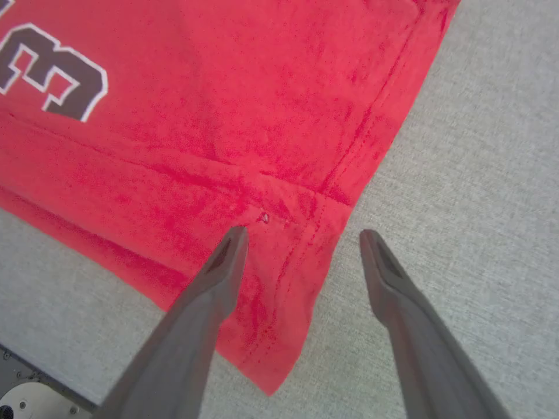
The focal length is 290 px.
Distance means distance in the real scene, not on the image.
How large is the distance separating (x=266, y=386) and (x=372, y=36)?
182mm

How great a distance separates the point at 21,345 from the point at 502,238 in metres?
0.248

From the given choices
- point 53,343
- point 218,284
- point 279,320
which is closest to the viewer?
point 218,284

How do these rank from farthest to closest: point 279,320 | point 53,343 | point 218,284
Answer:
point 53,343, point 279,320, point 218,284

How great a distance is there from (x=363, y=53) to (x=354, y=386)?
0.165 metres

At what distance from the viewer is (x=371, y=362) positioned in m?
0.126

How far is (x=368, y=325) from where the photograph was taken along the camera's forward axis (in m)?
0.128

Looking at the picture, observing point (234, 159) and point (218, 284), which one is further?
point (234, 159)

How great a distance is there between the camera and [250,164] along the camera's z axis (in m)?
0.140

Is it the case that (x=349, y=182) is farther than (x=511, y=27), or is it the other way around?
(x=511, y=27)

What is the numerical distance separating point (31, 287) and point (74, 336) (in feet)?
0.113

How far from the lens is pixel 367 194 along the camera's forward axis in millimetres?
138

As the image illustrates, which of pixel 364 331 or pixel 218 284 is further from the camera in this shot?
pixel 364 331

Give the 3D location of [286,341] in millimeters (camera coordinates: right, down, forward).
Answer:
(3, 57, 123)

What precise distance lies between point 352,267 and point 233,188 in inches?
2.62

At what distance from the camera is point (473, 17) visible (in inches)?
6.26

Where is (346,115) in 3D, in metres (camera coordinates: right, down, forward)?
(0.034, -0.047, 0.143)

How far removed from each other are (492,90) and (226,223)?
15.6 centimetres

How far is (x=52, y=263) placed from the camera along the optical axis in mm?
148

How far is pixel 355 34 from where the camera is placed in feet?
0.501

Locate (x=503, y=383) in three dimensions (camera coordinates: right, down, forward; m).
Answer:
(0.101, 0.078, 0.121)

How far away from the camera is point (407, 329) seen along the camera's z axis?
6.9 centimetres

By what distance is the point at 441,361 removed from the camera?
2.38 inches
